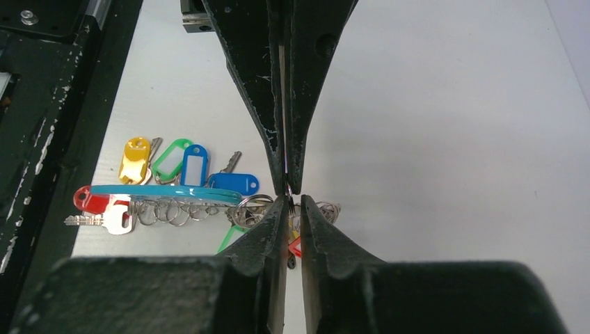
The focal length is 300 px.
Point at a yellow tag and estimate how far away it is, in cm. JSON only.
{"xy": [136, 152], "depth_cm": 28.3}
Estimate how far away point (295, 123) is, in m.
0.12
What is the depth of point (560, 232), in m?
0.39
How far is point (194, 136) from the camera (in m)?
0.31
